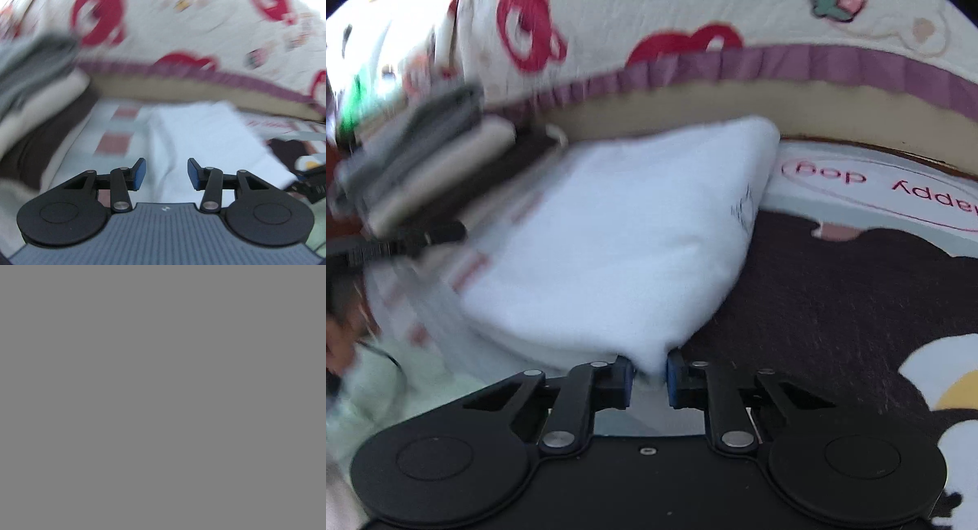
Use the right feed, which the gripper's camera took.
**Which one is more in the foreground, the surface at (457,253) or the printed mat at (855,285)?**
The printed mat at (855,285).

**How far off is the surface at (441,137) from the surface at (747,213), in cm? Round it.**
44 cm.

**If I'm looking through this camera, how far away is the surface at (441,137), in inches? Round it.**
14 in.

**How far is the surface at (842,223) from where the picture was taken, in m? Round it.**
0.20 m.

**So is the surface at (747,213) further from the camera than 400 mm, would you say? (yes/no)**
No.

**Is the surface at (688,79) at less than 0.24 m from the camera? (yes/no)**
No.

